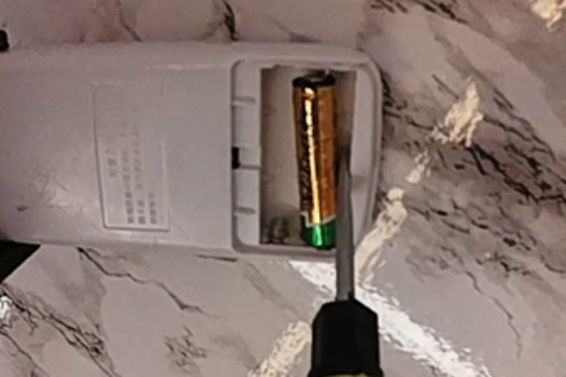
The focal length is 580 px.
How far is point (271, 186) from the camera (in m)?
0.14
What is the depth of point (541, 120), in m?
0.14
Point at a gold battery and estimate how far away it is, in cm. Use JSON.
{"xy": [315, 90], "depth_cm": 13.1}
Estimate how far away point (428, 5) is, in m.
0.13
